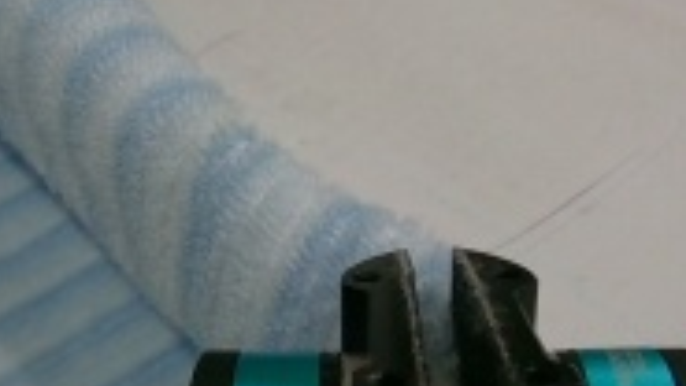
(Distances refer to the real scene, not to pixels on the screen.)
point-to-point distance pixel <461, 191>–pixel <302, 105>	3 in
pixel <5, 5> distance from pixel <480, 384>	6 in
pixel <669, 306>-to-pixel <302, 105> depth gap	3 in
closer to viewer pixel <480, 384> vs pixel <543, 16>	pixel <480, 384>
